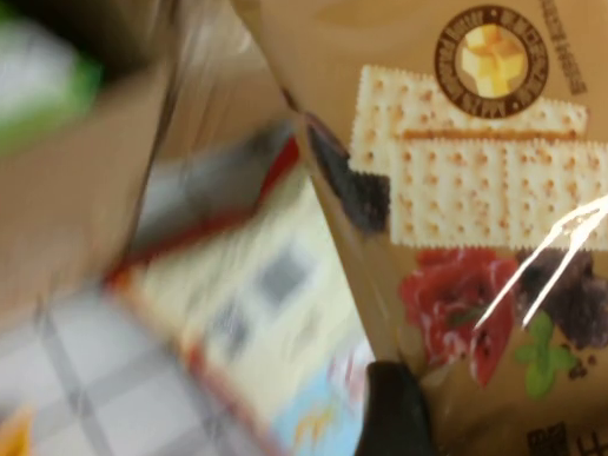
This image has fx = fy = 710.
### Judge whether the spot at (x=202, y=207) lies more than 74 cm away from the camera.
No

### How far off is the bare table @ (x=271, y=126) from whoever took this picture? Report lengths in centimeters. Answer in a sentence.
I'd need a view that shows the bare table, and this one doesn't.

